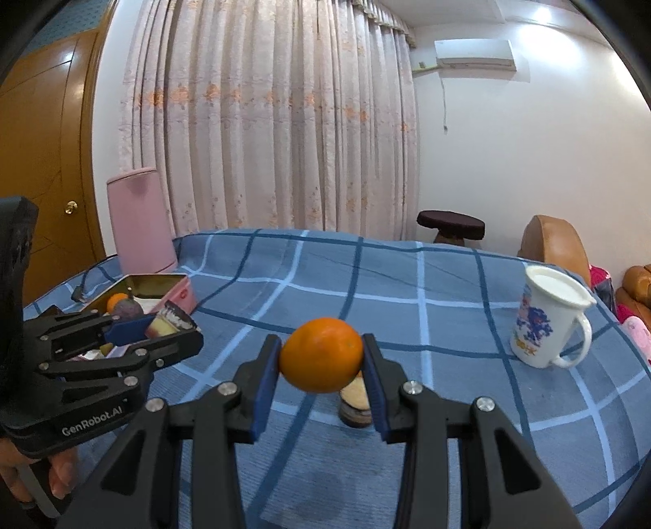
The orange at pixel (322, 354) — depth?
9.8 centimeters
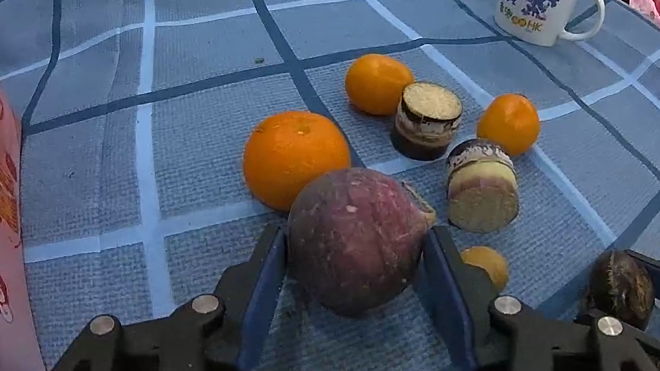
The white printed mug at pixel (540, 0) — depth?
29.0 centimeters
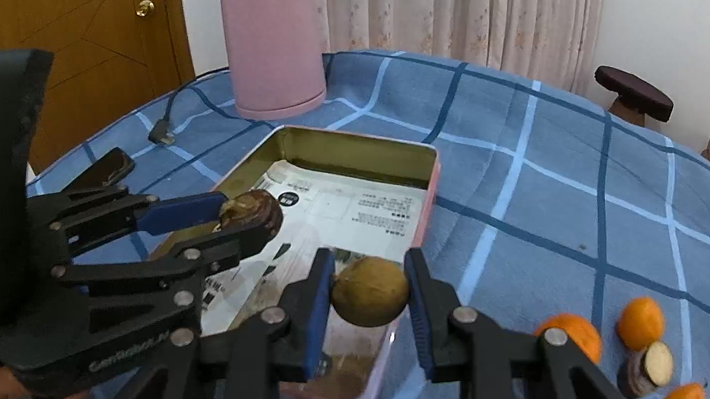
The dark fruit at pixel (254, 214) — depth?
15.7 centimeters
